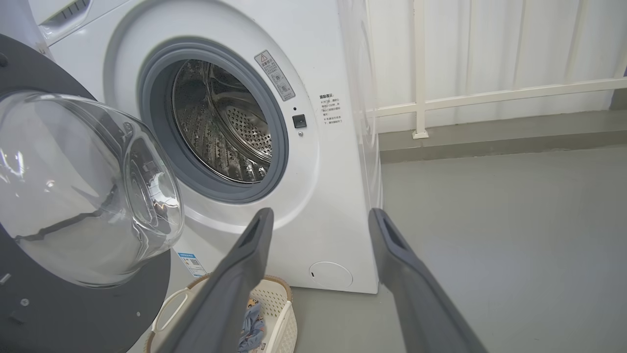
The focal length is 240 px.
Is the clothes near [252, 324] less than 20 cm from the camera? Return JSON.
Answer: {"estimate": false}
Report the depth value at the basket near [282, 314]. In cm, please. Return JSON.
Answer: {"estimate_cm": 42.2}
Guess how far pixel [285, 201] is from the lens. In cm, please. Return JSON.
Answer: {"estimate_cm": 49.4}
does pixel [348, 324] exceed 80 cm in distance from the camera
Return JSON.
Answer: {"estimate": false}
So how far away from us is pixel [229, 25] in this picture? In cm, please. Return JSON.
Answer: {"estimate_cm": 34.5}
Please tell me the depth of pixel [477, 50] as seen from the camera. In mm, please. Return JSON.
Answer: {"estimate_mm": 932}
